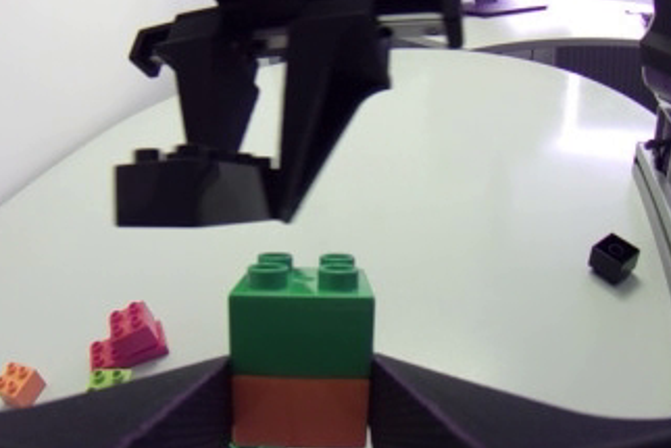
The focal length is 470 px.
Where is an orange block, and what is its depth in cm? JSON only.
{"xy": [301, 411], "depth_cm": 10.3}
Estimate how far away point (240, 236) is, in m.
0.46
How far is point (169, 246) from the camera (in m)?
0.47
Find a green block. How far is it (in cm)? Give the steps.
Location: (303, 309)
Edge pixels: (230, 315), (374, 315)
Size in pixels = 374 - 230 = 144 px
Real size ≈ 3.1 cm
Depth = focal length × real size / size in pixels = 470 × 3.1 / 144 = 10.1 cm
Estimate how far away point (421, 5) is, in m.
0.17
